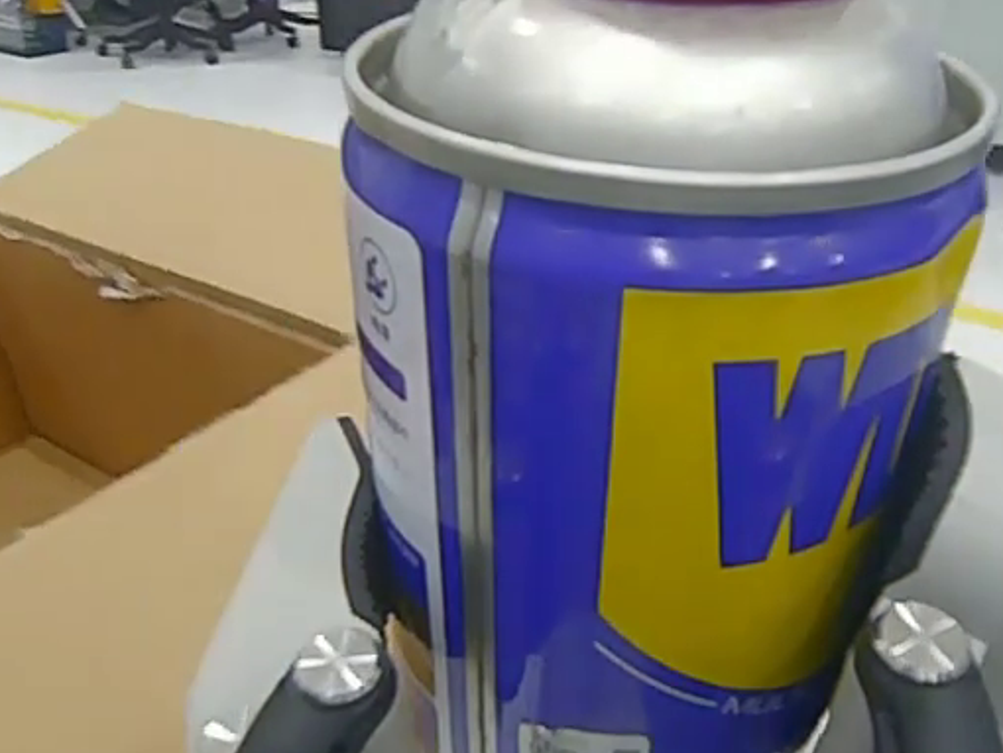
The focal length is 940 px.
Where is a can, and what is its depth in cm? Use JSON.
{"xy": [663, 195], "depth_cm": 6.7}
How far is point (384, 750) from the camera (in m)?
0.088
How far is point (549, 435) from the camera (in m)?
0.078
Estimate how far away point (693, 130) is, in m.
0.069
